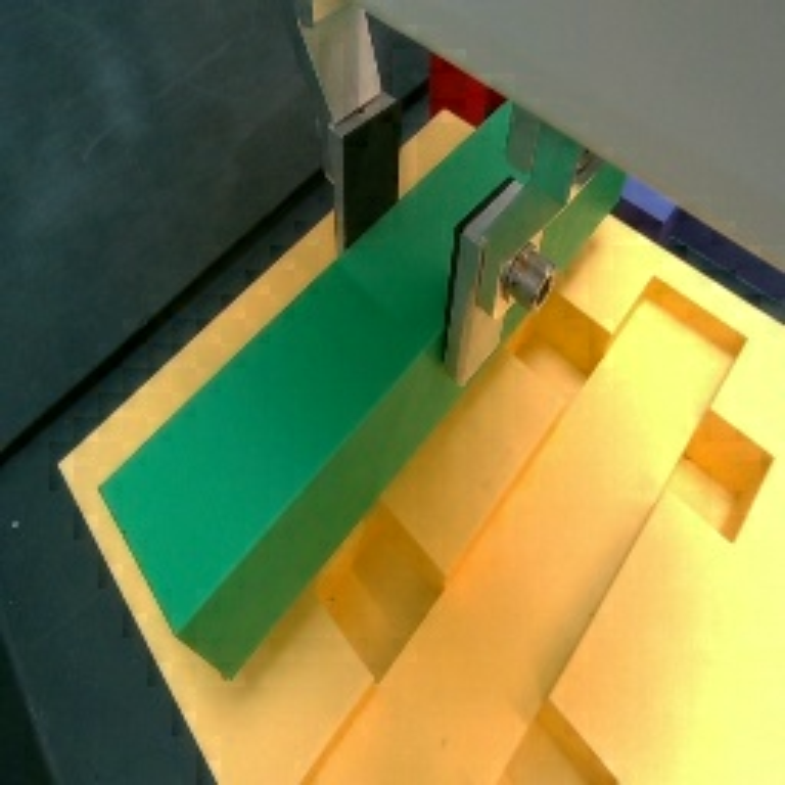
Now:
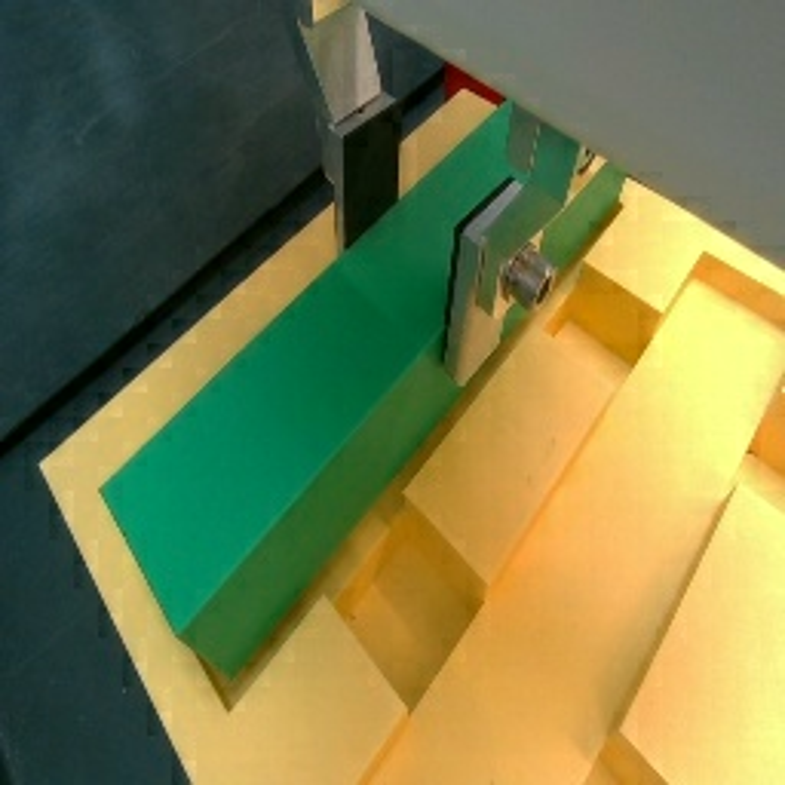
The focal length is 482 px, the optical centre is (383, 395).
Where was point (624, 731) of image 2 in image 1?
[552, 698]
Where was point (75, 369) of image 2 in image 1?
[84, 370]
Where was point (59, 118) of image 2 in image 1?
[67, 136]
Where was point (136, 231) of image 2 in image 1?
[139, 241]
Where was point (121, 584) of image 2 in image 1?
[132, 571]
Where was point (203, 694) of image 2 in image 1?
[204, 665]
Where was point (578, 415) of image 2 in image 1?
[531, 427]
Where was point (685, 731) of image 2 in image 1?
[603, 698]
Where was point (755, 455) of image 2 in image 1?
[688, 458]
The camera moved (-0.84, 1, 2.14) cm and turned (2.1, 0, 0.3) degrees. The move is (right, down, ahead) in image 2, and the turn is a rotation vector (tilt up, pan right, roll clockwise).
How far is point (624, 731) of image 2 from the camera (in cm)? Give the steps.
Match in image 1: (552, 698)
Lens distortion: small, but non-square pixels can throw off triangulation
Estimated depth ≈ 11.5 cm
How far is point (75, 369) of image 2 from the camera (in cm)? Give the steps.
Match in image 1: (84, 370)
Lens distortion: small
Corrected for the turn = (84, 370) rotated by (-2.1, 0, -0.3) degrees = (84, 389)
Parallax in y = 389 − 369 = 20 px
Pixels from centre = 389 − 395 = -6 px
Depth = (focal length × move down − pixels from centre × move ahead) ÷ parallax = (482 × 1 − (-6) × 2.14) ÷ 20 = (482 − (-12.84)) ÷ 20 = 494.84 ÷ 20 = 24.7 cm
